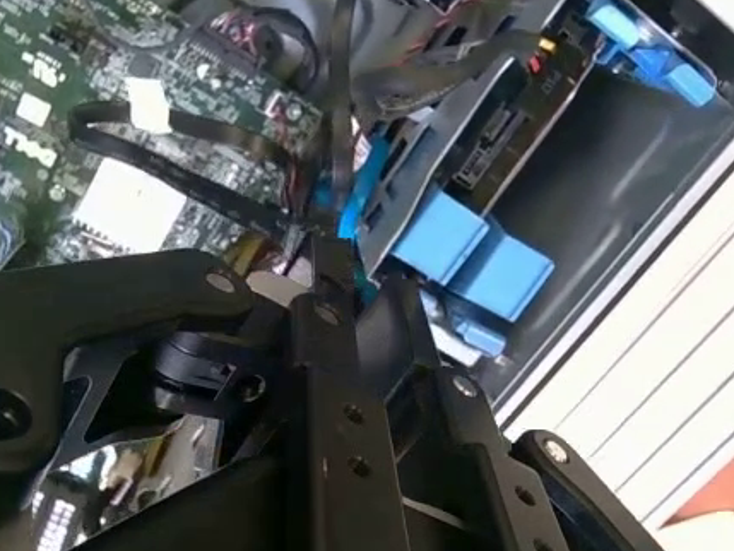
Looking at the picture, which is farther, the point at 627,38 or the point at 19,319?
the point at 627,38

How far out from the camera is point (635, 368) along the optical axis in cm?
45.4

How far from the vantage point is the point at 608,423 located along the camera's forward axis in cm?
47.0

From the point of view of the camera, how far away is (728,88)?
0.220 metres

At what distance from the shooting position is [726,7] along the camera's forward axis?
196mm

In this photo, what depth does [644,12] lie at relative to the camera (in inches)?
8.28

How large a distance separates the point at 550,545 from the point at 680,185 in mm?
175

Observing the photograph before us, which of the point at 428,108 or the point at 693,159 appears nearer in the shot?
the point at 693,159

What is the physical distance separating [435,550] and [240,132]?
0.561ft

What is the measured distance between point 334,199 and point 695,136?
126 millimetres

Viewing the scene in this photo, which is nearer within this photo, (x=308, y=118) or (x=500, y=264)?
(x=500, y=264)

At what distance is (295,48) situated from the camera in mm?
333

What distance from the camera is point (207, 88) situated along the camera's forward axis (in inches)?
12.95

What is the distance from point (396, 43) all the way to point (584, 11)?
0.480 feet

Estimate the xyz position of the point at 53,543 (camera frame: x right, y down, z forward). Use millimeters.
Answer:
(-185, 158, 380)

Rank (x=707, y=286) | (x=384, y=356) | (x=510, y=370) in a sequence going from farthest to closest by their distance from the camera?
(x=707, y=286)
(x=510, y=370)
(x=384, y=356)

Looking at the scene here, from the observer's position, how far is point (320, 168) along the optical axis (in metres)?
0.285

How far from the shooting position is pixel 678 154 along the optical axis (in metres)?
0.239

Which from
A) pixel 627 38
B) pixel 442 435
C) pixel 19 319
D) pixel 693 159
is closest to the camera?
pixel 19 319

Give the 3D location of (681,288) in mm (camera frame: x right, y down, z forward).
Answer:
(197, 8, 433)

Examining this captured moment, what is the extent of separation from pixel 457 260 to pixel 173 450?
224 mm

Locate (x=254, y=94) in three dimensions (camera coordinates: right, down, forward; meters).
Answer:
(-0.055, -0.088, 0.333)

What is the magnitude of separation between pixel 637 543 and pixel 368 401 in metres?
0.046
